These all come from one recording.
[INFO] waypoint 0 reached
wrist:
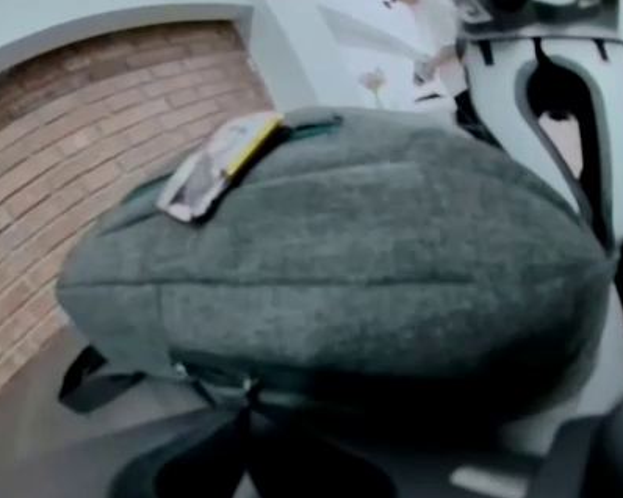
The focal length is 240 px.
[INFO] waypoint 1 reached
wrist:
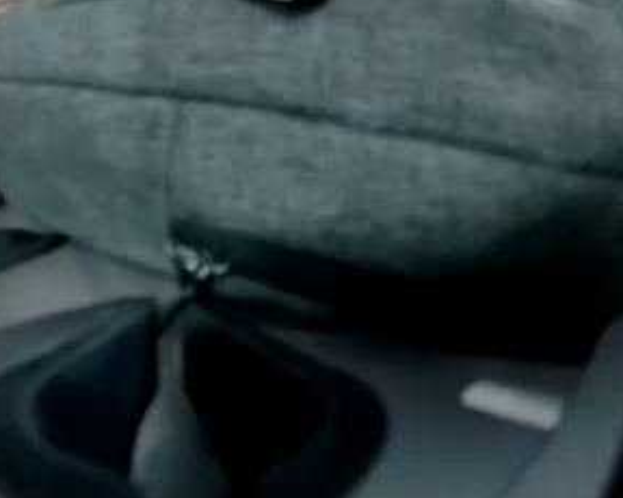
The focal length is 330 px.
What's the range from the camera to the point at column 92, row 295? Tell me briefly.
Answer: The depth is 0.146m.
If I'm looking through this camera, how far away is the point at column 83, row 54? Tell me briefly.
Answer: It's roughly 0.075m from the lens.
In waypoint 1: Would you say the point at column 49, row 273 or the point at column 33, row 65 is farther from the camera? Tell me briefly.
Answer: I think the point at column 49, row 273.
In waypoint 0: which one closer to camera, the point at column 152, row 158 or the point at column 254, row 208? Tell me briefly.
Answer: The point at column 254, row 208 is nearer.
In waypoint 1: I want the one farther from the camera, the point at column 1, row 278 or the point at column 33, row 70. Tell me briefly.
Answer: I think the point at column 1, row 278.
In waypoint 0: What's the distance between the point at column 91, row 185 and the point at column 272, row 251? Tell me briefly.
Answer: My estimate is 0.655m.
